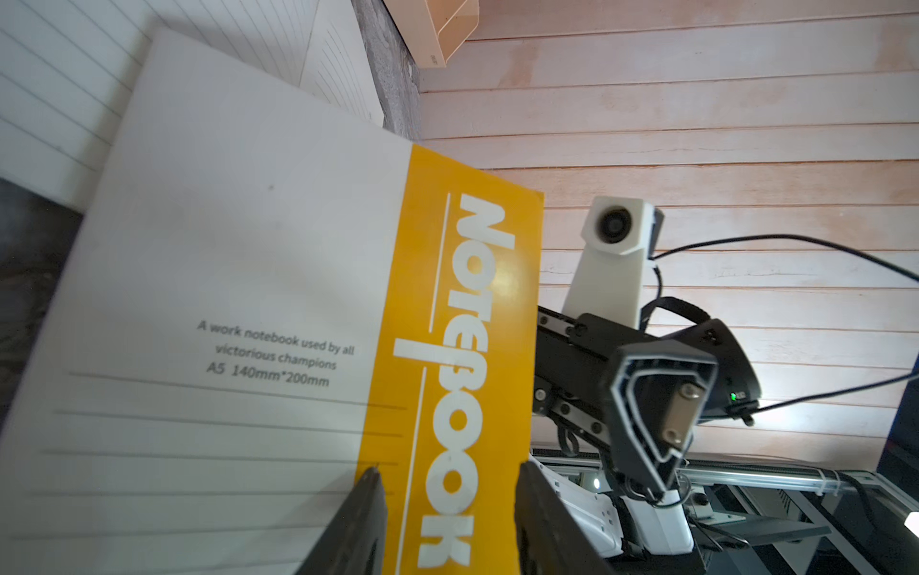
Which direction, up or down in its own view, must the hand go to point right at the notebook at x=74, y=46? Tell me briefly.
I'd say up.
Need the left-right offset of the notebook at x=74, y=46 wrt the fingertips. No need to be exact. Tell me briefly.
Roughly 10 centimetres left.
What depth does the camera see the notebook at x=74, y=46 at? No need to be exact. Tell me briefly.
Approximately 9 centimetres.
